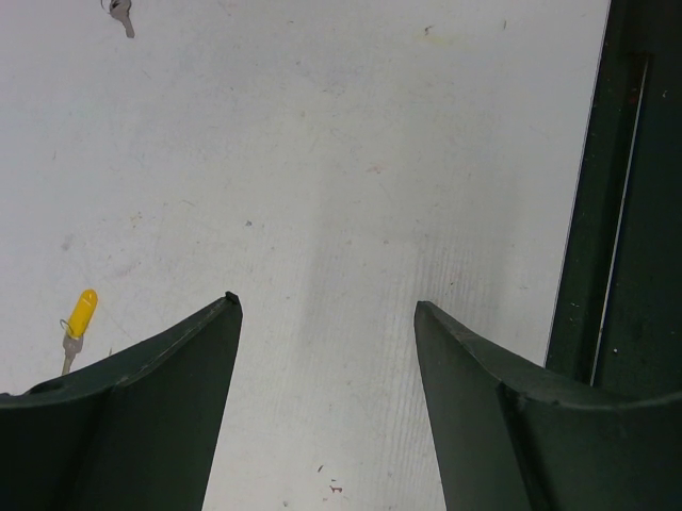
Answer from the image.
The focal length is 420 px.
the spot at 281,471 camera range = 29.4 cm
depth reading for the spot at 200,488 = 11.3 cm
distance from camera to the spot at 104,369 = 8.6 cm
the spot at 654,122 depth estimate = 22.6 cm
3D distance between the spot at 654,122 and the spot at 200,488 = 27.6 cm
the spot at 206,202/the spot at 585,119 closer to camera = the spot at 585,119
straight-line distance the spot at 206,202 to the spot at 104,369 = 28.0 cm
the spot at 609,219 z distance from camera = 23.1 cm
